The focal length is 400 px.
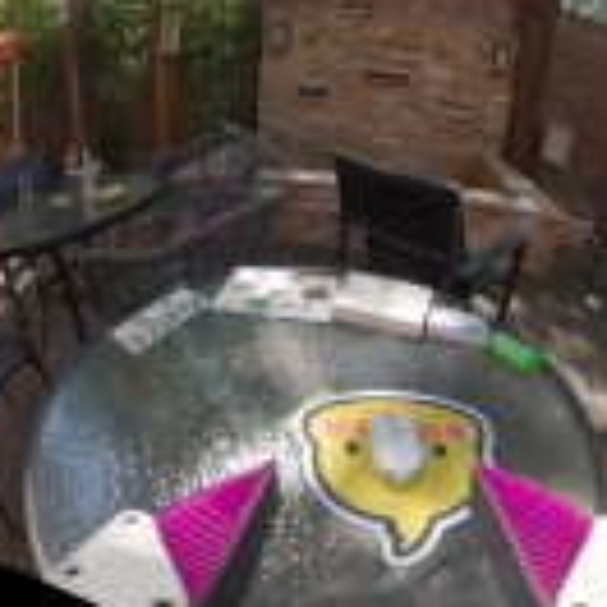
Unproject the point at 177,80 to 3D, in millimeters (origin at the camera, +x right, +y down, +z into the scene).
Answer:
(-1247, -2029, 3151)

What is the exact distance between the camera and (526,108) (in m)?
3.231

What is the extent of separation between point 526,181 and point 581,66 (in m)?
2.013

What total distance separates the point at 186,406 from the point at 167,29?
11.534 ft

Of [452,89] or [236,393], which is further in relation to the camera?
[452,89]

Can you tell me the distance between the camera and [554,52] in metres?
3.101

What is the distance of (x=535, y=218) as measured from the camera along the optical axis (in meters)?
2.217

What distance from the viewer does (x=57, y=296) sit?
1346 mm

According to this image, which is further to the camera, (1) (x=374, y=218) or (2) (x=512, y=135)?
(2) (x=512, y=135)

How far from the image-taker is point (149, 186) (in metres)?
1.396

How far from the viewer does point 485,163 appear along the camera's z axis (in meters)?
3.403

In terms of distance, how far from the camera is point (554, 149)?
354.0cm

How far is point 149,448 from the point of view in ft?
1.443

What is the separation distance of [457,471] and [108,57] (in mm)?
4625

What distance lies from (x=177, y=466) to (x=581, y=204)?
4373mm

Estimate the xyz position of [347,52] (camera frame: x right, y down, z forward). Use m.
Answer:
(0.330, -2.536, 3.481)

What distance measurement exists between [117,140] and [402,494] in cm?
458.6

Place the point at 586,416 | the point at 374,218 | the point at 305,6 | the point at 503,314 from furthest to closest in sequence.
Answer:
the point at 305,6 > the point at 503,314 > the point at 374,218 > the point at 586,416

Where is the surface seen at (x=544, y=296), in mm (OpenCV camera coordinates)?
(1468, -56, 2156)

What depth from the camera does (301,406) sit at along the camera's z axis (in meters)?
0.503

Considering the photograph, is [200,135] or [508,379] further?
[200,135]

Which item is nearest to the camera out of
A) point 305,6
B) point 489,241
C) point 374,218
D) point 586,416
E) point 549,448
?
point 549,448

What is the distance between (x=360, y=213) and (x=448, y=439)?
0.966m
